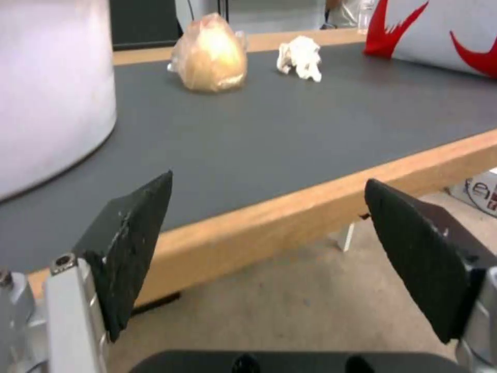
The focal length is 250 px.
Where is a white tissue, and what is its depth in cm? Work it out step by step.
Position in the image: (299, 53)
Edge pixels: (279, 52), (320, 61)
Apparent span = √((320 - 279)² + (61 - 52)²) = 42 px
True span ≈ 6.2 cm
Depth = focal length · true span / apparent span = 250 · 6.2 / 42 = 36.9 cm
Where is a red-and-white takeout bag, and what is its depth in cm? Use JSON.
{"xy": [451, 34], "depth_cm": 36.5}
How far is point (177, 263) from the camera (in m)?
0.143
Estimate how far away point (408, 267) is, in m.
0.095
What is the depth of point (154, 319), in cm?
98.9
